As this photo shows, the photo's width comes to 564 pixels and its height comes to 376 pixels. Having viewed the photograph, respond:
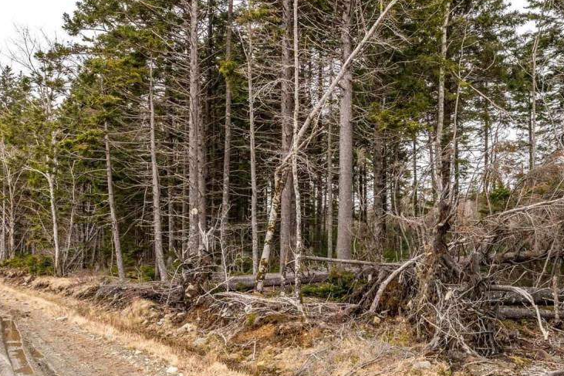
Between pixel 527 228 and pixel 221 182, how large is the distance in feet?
51.6

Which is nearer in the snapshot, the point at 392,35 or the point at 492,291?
the point at 492,291

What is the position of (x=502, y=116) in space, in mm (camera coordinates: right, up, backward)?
(8715, 2677, -16803)

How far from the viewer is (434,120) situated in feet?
51.8

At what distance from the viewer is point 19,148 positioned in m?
29.5

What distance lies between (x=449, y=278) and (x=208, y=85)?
16216mm

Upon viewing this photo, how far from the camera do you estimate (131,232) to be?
32306 millimetres

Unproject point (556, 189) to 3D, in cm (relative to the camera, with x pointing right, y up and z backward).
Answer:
(548, -4, -813)

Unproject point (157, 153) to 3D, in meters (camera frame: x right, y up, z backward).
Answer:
(-4.86, 1.15, -19.81)

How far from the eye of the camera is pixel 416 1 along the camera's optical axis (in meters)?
12.4

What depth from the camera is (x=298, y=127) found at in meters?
11.7

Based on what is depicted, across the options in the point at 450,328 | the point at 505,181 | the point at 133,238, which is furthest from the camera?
the point at 133,238

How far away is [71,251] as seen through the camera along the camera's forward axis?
3153 cm

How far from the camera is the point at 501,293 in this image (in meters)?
7.93

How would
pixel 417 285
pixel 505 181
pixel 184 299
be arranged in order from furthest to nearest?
pixel 184 299, pixel 505 181, pixel 417 285

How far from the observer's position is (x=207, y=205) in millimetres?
25305

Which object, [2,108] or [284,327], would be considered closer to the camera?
[284,327]

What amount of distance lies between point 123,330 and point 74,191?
61.6ft

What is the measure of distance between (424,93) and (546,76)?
1134 centimetres

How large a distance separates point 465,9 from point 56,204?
2632cm

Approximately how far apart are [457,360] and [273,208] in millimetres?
5528

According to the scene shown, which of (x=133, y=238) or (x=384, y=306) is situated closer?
(x=384, y=306)

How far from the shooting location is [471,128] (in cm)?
1961
